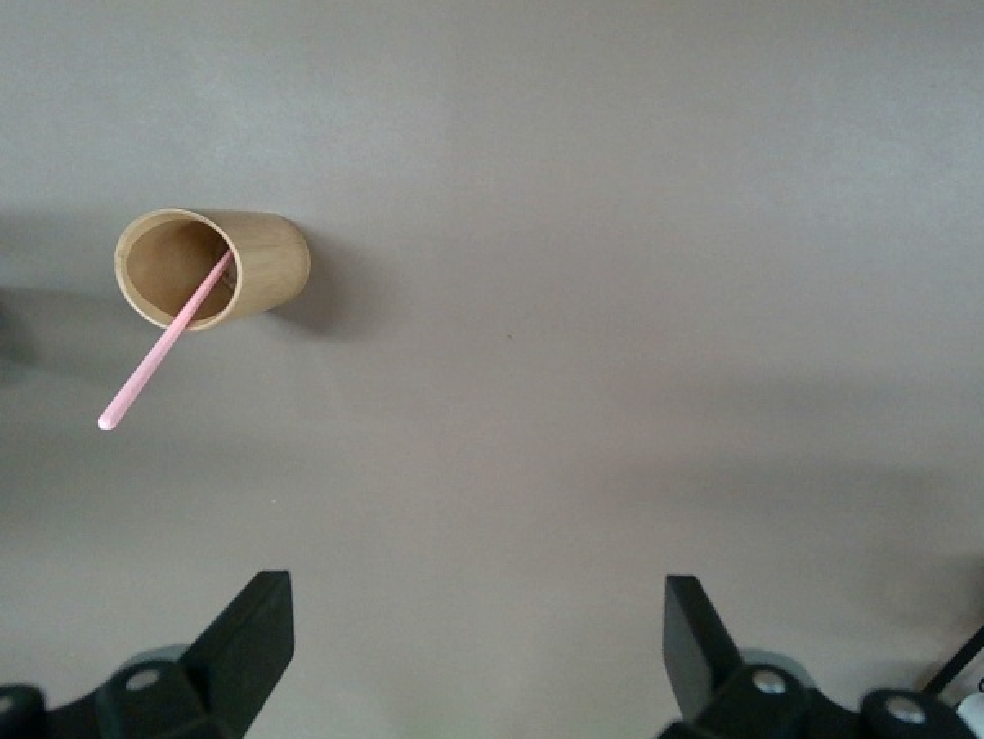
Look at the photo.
Q: Is a leftward sweep from the image centre the one that risks meeting the tan cup?
A: yes
Q: To slide the tan cup to the horizontal centre of the photo, which way should it move, left or right?
A: right
